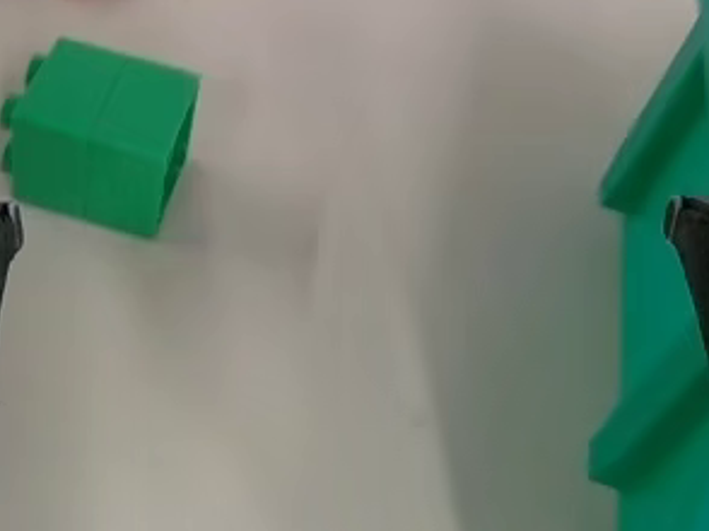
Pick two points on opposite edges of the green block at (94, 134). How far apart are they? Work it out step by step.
True size ≈ 4.2 cm
Endpoints: (72, 213), (117, 53)
Size in the image = sqrt((117 - 72)^2 + (213 - 53)^2) = 166 px
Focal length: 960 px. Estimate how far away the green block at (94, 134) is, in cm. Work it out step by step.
Distance = focal length * true size / size in the image = 960 * 4.2 / 166 = 24.3 cm
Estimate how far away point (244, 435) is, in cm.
21.0
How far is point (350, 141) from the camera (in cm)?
28.1
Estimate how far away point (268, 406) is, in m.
0.216
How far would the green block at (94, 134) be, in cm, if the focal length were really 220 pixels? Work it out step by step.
Distance = focal length * true size / size in the image = 220 * 4.2 / 166 = 5.6 cm
